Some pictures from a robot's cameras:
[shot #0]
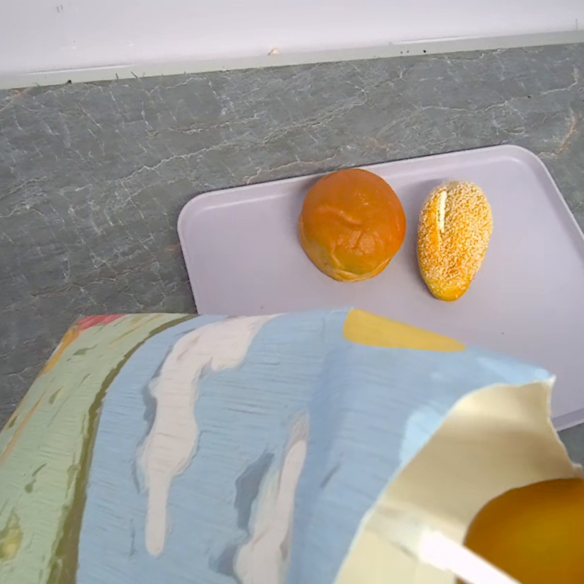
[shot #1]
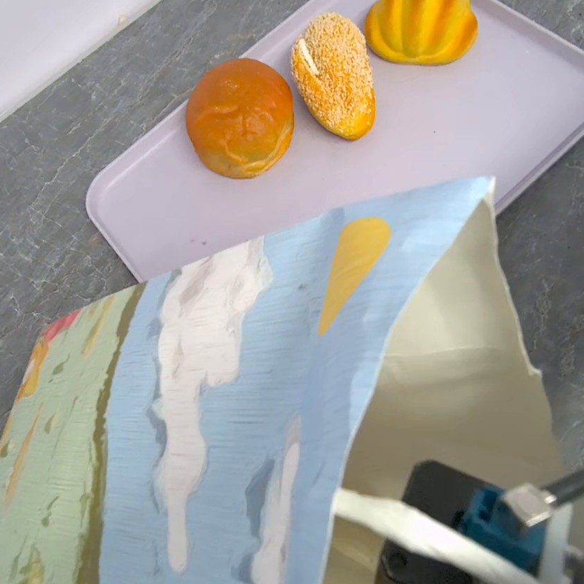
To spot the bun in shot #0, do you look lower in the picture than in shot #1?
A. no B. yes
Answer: B
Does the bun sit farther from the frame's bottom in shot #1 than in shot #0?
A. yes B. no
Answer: A
